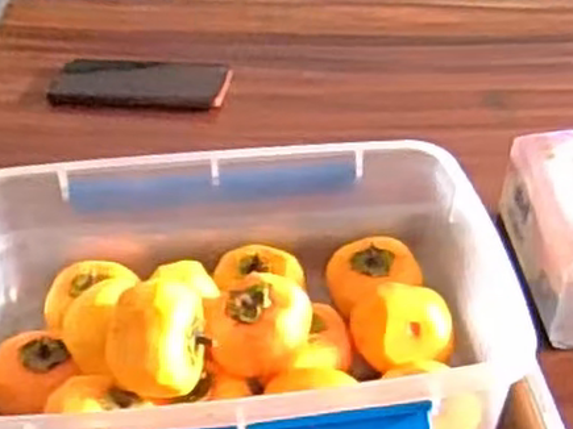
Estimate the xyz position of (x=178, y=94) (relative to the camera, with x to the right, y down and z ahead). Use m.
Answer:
(-0.101, -0.113, 0.855)

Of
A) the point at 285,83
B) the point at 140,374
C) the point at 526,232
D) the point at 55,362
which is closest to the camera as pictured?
the point at 140,374

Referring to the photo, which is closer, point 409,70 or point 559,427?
point 559,427

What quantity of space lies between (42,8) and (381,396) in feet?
2.350

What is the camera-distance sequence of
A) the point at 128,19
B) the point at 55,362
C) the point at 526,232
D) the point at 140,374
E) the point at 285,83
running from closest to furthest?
the point at 140,374
the point at 55,362
the point at 526,232
the point at 285,83
the point at 128,19

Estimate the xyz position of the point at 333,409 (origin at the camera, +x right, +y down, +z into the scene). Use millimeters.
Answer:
(23, 95, 432)

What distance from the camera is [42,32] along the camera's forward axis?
37.17 inches

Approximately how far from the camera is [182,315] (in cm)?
46.1

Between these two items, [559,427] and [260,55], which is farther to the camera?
[260,55]

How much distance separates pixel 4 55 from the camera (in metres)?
0.902

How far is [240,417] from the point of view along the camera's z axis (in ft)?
1.368

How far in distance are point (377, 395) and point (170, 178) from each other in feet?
0.736

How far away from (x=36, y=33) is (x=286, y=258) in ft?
1.583

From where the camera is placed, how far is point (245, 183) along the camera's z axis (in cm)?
59.6

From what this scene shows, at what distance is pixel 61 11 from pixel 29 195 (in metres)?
0.479

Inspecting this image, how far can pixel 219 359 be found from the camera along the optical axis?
0.500m

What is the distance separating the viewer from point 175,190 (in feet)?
1.947

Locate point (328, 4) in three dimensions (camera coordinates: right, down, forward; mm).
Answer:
(51, -249, 1071)

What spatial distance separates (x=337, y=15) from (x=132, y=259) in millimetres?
518

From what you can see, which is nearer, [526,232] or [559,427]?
[559,427]

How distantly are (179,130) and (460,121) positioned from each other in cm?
26.5

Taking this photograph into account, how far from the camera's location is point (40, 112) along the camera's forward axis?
0.833 metres

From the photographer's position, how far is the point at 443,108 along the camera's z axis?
2.876 ft
